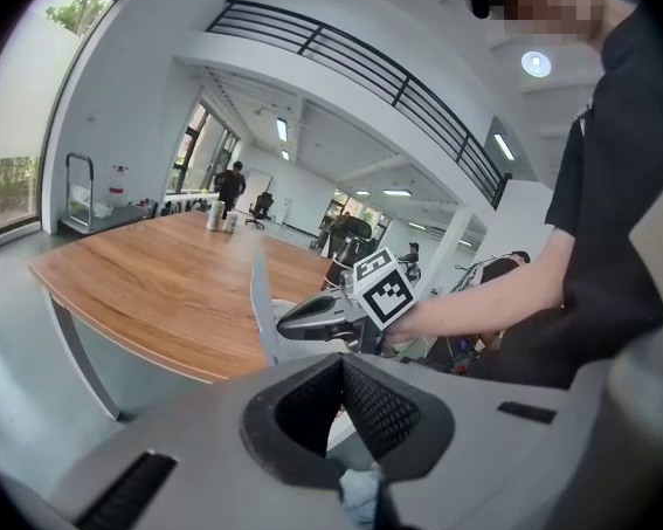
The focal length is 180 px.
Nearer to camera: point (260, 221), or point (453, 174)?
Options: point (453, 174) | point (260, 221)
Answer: point (453, 174)
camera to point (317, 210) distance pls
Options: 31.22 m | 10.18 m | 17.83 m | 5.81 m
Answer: 5.81 m
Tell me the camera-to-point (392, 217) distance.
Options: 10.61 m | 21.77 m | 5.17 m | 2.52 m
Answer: 5.17 m
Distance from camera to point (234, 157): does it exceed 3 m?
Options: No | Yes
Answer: Yes
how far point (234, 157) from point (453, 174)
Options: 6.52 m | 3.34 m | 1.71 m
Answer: 6.52 m
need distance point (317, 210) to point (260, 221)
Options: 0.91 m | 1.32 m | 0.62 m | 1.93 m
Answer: 1.93 m
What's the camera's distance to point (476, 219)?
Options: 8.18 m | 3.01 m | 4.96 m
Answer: 3.01 m
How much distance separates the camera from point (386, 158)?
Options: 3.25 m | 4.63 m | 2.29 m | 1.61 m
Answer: 3.25 m
